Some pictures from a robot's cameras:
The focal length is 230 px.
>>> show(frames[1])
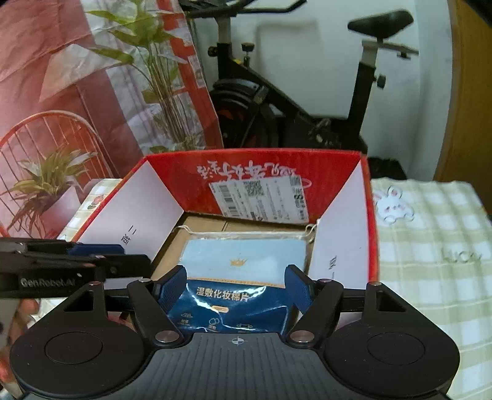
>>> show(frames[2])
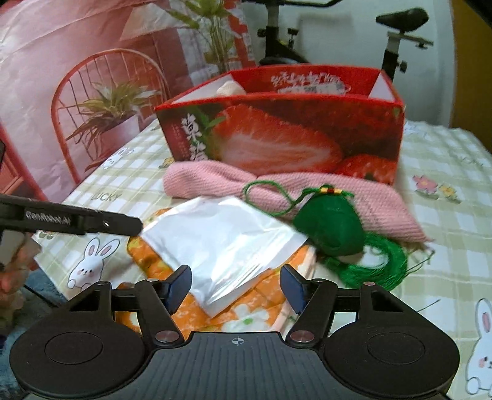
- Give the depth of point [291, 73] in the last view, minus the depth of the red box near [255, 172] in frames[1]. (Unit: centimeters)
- 8.0 centimeters
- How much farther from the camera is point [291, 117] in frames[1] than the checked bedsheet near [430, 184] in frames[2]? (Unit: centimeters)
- 65.0 centimeters
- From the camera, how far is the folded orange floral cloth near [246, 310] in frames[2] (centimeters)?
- around 17.6 centimeters
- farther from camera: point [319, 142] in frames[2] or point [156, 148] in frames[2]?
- point [156, 148] in frames[2]
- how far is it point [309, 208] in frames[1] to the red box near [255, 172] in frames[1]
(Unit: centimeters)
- around 8.2 centimeters
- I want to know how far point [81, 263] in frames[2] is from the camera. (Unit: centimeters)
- around 27.4 centimeters
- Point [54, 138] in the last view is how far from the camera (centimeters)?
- around 47.4 centimeters
